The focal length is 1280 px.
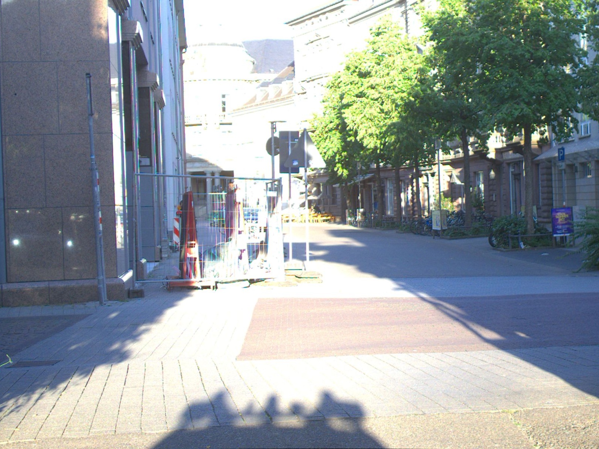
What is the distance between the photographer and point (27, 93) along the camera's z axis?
2040 cm

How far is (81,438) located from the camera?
8.04 metres

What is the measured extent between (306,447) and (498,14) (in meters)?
36.8

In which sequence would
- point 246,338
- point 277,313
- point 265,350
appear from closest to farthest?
point 265,350
point 246,338
point 277,313

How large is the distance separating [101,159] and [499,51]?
76.0 ft

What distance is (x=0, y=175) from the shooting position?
66.7ft

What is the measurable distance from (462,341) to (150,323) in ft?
16.5

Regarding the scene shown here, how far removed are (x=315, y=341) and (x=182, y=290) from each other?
863 cm

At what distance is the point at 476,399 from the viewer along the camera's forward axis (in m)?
8.84

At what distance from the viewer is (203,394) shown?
390 inches

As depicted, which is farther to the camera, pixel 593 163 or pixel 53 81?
pixel 593 163

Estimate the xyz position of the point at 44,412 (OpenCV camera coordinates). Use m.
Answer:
(-1.84, 1.35, 9.31)

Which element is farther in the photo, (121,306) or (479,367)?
(121,306)

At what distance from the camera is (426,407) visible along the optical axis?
8522 mm

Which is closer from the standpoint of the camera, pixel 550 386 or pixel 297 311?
pixel 550 386

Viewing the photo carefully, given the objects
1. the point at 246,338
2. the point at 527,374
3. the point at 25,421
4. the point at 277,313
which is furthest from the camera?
the point at 277,313

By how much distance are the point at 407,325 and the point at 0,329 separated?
5336 mm

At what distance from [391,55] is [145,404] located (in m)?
66.7

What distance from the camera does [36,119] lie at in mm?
20440

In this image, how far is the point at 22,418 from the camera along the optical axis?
30.0 feet

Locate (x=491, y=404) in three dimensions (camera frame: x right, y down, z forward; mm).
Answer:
(1290, 1204, 8608)

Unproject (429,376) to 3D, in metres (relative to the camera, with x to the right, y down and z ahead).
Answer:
(1.07, 1.25, 10.58)

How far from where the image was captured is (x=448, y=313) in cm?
1731
